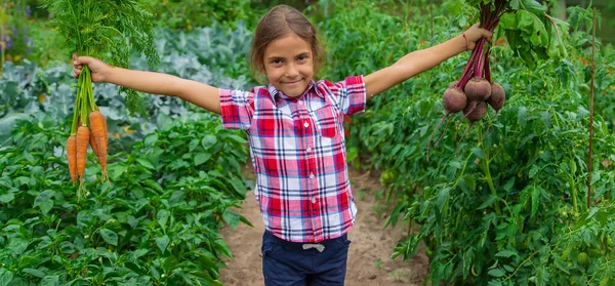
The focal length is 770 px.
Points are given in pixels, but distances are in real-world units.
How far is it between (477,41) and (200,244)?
5.89 feet

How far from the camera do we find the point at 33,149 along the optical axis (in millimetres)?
4336

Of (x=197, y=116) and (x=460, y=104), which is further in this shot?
(x=197, y=116)

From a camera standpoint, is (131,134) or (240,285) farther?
(131,134)

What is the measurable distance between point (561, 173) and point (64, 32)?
6.32 feet

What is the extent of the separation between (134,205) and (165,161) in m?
0.72

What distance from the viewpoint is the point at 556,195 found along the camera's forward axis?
309cm

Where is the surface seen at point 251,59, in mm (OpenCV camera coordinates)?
(-195, -290, 2674)

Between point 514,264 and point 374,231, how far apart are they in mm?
1701

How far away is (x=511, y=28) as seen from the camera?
2473mm

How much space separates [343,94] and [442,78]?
3.66 ft

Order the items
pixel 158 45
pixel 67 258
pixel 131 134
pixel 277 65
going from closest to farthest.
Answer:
pixel 277 65, pixel 67 258, pixel 131 134, pixel 158 45

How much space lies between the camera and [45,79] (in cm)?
589

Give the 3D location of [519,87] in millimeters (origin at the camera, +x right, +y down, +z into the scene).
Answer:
(887, -232, 3209)

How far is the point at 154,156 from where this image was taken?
437 cm

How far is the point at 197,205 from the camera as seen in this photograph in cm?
390

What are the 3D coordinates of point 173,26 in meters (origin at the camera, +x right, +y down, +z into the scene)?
(-1.42, -1.24, 8.10)

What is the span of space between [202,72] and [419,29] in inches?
79.7

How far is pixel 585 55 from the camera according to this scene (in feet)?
12.9

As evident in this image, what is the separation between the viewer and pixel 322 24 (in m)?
6.81

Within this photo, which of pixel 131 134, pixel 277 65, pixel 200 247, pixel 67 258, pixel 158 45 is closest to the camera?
pixel 277 65

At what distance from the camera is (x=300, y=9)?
9.82 meters

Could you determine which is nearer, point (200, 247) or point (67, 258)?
point (67, 258)
